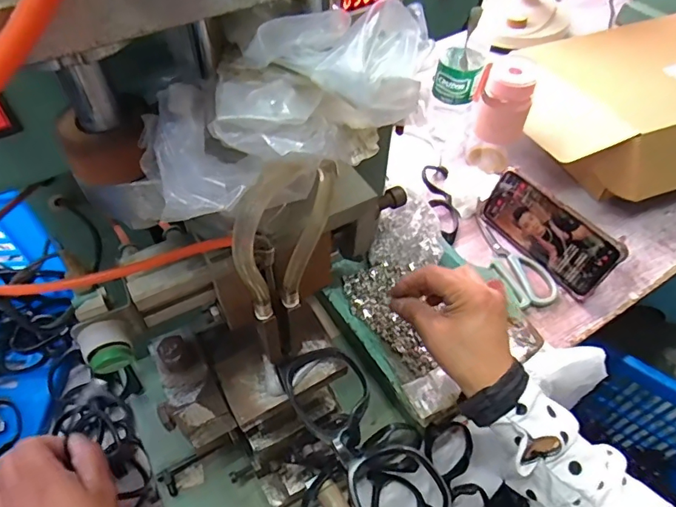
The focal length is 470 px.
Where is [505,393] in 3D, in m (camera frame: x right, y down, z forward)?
(0.118, 0.099, 0.341)

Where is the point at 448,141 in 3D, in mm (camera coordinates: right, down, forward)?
(171, -174, 742)

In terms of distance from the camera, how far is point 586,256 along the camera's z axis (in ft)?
1.792

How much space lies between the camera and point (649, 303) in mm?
1407

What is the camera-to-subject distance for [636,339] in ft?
4.505

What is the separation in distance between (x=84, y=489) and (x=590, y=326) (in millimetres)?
517

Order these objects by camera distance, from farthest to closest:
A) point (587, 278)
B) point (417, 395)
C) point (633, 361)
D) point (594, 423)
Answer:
point (594, 423)
point (633, 361)
point (587, 278)
point (417, 395)

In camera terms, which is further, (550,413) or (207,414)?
(550,413)

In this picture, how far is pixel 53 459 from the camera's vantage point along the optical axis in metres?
0.330

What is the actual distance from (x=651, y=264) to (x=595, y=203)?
11.2cm

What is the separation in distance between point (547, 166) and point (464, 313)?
412 mm

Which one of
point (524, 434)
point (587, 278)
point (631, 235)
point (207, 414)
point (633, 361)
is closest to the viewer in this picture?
point (207, 414)

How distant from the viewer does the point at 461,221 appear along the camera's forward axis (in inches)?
25.38

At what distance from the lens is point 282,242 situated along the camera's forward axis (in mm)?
231

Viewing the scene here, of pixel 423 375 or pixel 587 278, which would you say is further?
pixel 587 278

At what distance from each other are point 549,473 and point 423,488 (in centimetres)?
14.8

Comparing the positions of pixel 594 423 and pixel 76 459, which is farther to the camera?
pixel 594 423

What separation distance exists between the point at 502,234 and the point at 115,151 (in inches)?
21.45

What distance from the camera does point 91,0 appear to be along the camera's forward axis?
111 mm

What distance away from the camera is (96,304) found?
0.212 meters

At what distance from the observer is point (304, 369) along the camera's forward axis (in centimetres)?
30.3

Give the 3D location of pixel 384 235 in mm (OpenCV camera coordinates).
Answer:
(48, -20, 500)

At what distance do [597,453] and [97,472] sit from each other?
361 mm
